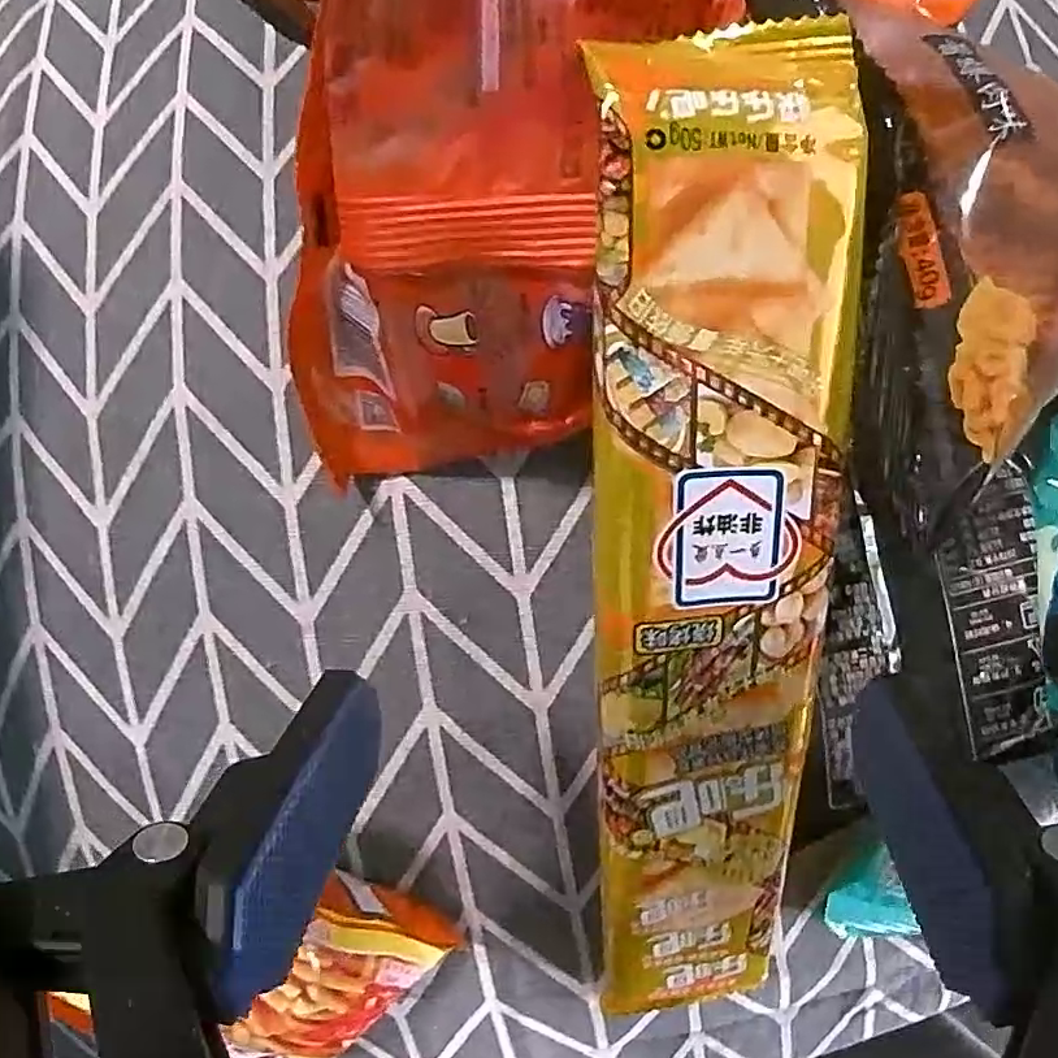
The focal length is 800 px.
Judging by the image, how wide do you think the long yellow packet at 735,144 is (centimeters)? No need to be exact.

4 cm

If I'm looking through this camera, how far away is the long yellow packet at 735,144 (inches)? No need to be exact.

4 in

